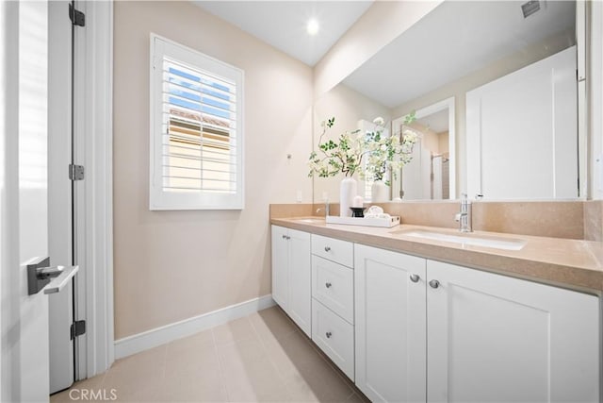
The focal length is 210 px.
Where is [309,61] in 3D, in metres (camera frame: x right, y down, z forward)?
(0.09, -1.52, 2.30)

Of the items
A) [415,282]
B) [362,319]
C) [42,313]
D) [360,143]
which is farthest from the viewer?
[360,143]

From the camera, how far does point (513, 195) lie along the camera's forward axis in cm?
103

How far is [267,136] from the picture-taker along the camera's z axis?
2023 mm

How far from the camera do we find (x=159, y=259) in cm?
151

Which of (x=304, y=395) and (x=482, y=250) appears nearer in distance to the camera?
(x=482, y=250)

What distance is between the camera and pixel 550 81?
3.08 ft

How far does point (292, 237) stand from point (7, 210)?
137 centimetres

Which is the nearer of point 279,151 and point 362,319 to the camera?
point 362,319

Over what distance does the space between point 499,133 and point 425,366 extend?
1135 mm

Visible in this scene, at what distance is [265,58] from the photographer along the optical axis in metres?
2.04

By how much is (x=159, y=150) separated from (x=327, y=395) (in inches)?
71.8

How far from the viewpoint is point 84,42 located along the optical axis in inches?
48.1

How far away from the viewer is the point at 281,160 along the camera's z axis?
6.93 ft

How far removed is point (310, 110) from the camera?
7.77ft

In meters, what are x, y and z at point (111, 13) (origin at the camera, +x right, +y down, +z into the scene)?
(-1.19, -1.18, 1.32)

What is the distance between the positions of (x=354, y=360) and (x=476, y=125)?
1.39 meters

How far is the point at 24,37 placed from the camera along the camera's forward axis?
44cm

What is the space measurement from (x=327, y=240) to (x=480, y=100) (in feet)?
3.69

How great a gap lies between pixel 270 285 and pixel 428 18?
2.34 metres

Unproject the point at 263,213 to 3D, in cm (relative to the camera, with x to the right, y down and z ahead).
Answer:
(-36, 12, 200)

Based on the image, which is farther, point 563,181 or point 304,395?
point 304,395

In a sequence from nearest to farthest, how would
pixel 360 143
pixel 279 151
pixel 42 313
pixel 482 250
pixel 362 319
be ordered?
pixel 42 313
pixel 482 250
pixel 362 319
pixel 360 143
pixel 279 151
